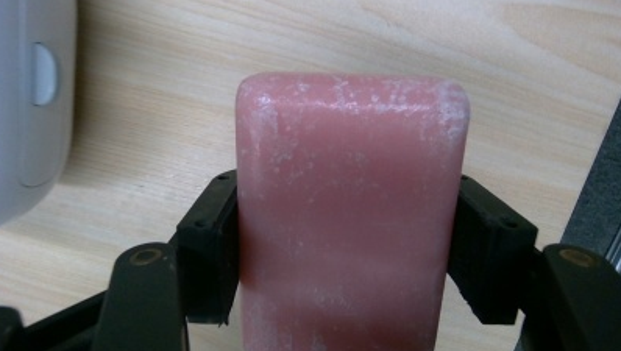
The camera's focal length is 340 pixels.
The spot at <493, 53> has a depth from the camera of 14.0 centimeters.
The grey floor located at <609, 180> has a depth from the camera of 74.2 centimeters.
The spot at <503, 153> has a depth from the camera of 14.8 centimeters.
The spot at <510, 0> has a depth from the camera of 13.5 centimeters.
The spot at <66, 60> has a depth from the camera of 12.4 centimeters.
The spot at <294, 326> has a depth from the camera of 8.4 centimeters.
